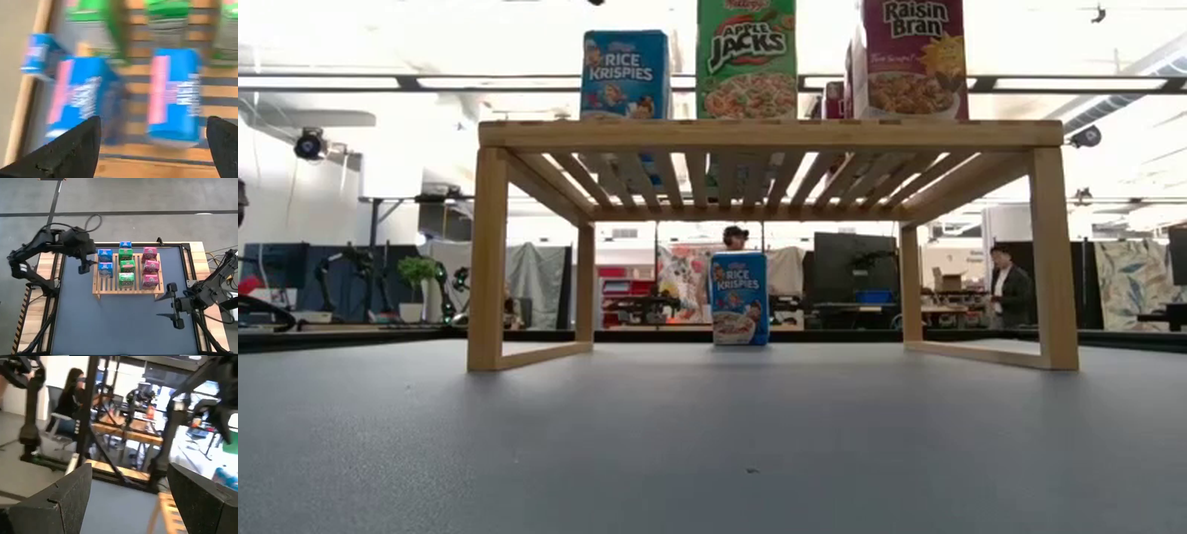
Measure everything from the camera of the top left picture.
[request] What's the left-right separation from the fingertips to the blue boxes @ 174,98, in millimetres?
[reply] right: 19
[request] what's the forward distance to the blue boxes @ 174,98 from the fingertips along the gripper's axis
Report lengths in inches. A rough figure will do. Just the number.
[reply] 2
